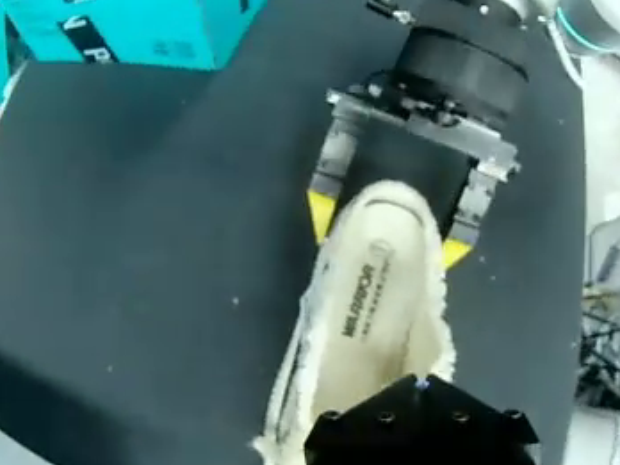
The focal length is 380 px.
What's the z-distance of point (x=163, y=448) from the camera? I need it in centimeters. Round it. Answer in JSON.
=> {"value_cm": 25}
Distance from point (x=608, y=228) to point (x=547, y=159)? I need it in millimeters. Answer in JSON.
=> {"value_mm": 802}
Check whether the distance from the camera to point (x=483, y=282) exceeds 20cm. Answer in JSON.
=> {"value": true}
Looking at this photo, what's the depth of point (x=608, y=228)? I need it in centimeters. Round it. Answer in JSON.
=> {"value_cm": 82}
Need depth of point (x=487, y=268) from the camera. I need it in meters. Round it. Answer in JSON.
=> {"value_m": 0.28}
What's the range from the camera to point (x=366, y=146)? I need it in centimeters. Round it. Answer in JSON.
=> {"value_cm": 31}
